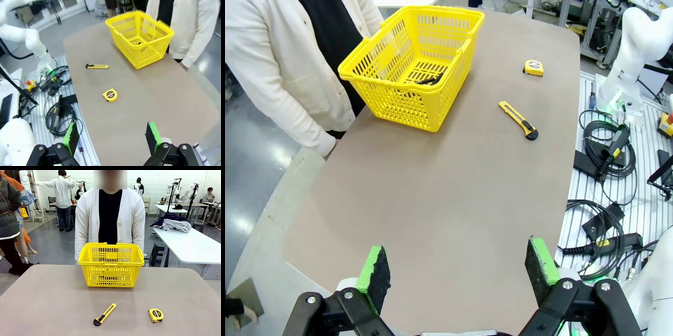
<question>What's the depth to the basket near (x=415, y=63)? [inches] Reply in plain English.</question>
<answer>The distance from the camera to the basket near (x=415, y=63) is 30.5 in.</answer>
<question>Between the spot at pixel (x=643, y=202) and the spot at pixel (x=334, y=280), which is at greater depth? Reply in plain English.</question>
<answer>For the spot at pixel (x=643, y=202) versus the spot at pixel (x=334, y=280), the deeper object is the spot at pixel (x=643, y=202).</answer>
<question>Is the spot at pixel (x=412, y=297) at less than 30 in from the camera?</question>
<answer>Yes.</answer>
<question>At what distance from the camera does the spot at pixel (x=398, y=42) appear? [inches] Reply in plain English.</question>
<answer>The depth of the spot at pixel (x=398, y=42) is 26.5 in.</answer>
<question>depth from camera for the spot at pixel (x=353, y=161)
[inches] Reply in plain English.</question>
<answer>The distance between the lens and the spot at pixel (x=353, y=161) is 24.1 in.</answer>
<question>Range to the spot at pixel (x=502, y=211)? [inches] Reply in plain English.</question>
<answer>Relative to the camera, the spot at pixel (x=502, y=211) sits at a depth of 21.0 in.</answer>
